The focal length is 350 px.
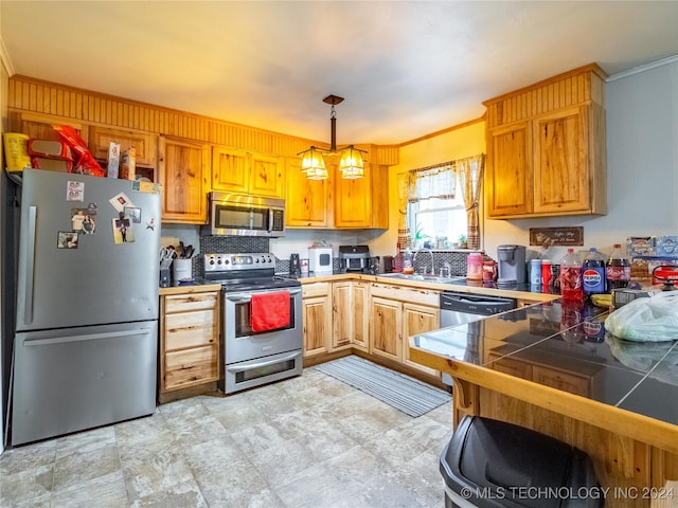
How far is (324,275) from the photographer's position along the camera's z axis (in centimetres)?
370

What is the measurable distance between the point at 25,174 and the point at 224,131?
159cm

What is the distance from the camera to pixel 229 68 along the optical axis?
90.8 inches

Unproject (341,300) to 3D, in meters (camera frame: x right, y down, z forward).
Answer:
(0.03, 0.49, 3.74)

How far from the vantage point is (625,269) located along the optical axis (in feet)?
6.89

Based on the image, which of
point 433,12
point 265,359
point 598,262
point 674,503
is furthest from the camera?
point 265,359

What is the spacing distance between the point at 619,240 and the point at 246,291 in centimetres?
280

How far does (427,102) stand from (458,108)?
13.1 inches

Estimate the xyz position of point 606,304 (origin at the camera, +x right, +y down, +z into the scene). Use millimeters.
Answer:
(1414, 266, 1866)

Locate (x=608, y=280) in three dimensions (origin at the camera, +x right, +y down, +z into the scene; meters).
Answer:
(1.62, 0.16, 2.12)

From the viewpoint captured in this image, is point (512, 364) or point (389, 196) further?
point (389, 196)

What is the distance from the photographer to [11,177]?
223cm

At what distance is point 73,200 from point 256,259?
5.47ft

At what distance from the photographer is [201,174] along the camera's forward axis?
3189 millimetres

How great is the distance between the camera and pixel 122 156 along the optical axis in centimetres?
270

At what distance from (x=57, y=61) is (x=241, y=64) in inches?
46.1

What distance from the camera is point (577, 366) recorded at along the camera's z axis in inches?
37.0

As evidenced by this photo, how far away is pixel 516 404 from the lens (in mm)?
1169

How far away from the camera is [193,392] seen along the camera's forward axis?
2.88 metres

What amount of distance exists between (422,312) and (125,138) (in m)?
2.85

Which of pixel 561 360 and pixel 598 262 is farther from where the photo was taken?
pixel 598 262

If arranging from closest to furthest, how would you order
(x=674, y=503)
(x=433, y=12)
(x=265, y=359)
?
(x=674, y=503), (x=433, y=12), (x=265, y=359)

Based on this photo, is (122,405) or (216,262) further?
(216,262)
